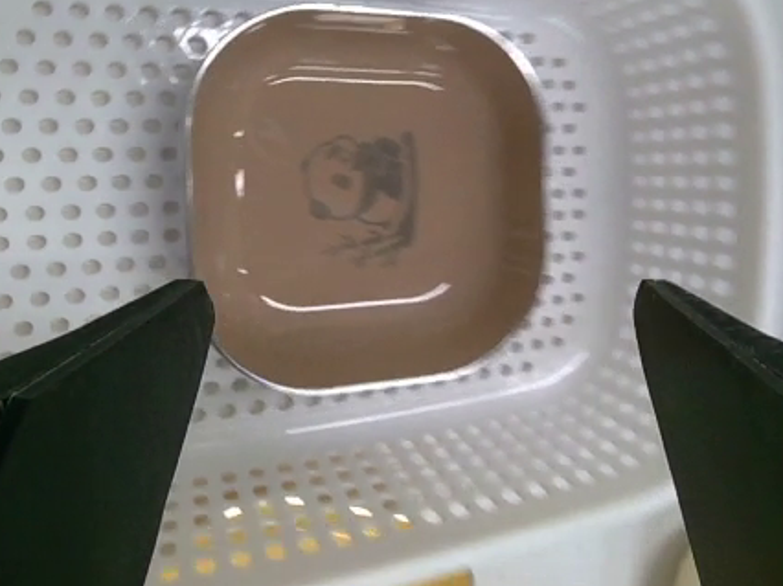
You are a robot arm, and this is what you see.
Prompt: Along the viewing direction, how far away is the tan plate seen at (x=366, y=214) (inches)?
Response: 11.7 inches

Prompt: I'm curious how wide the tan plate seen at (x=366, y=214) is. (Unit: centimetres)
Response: 13.8 centimetres

